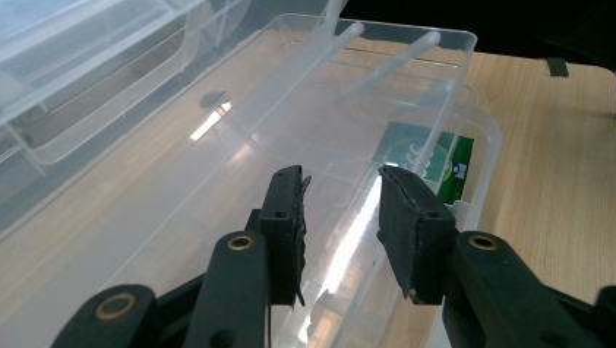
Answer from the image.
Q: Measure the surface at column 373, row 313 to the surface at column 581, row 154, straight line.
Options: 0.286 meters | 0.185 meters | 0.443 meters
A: 0.286 meters
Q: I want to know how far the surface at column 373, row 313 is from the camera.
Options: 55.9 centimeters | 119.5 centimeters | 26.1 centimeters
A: 26.1 centimeters
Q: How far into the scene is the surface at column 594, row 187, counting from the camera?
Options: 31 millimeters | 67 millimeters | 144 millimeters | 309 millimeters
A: 309 millimeters
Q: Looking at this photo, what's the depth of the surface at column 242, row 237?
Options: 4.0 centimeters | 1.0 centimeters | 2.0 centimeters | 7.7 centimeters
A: 7.7 centimeters
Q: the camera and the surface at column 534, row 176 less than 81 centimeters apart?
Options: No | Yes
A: Yes
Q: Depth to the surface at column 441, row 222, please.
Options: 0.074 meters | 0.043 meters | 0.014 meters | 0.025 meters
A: 0.074 meters
